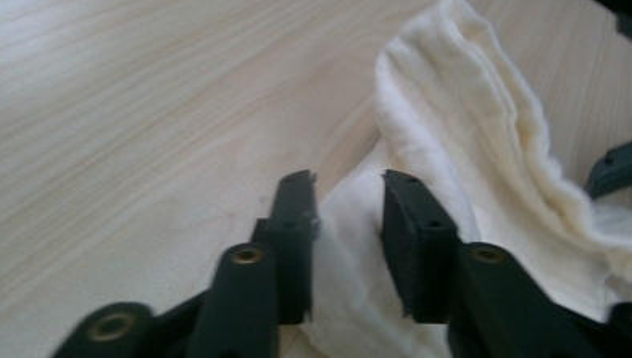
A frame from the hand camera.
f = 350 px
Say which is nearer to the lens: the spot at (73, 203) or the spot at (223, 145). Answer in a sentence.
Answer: In this photo, of the spot at (73, 203) and the spot at (223, 145), the one closer to the camera is the spot at (73, 203).
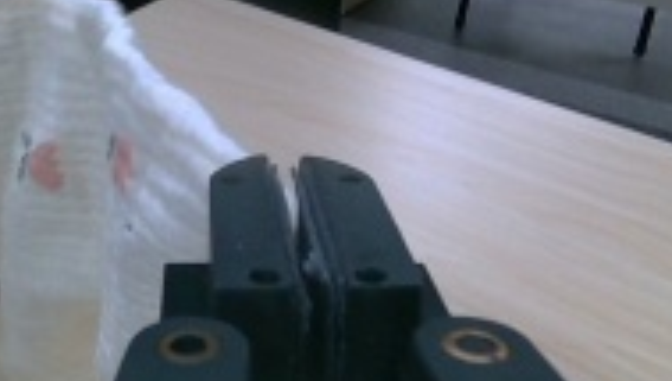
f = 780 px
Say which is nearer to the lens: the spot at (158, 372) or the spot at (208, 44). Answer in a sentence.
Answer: In this photo, of the spot at (158, 372) and the spot at (208, 44), the one closer to the camera is the spot at (158, 372).
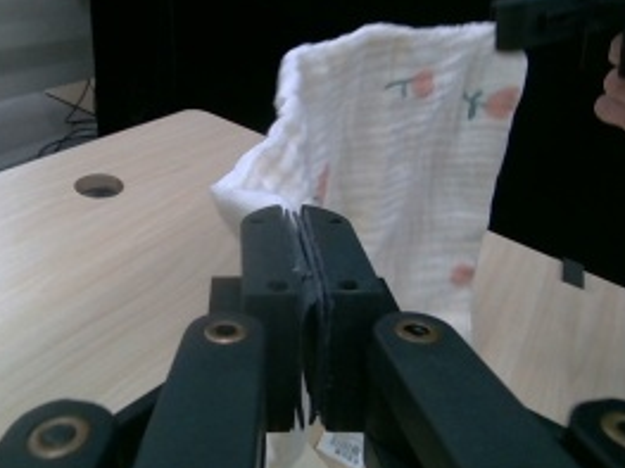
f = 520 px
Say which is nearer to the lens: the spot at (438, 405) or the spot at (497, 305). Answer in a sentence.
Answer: In this photo, of the spot at (438, 405) and the spot at (497, 305), the one closer to the camera is the spot at (438, 405).
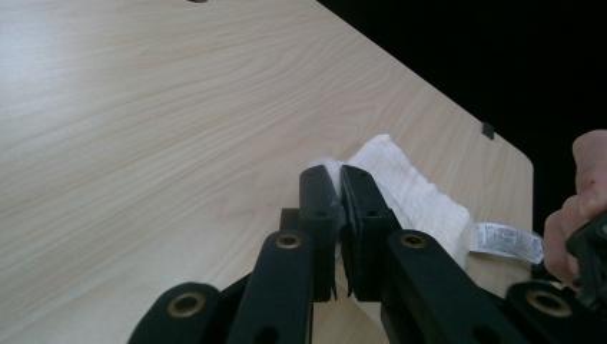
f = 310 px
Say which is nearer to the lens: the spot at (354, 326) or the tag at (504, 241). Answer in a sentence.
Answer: In this photo, of the spot at (354, 326) and the tag at (504, 241), the one closer to the camera is the spot at (354, 326).
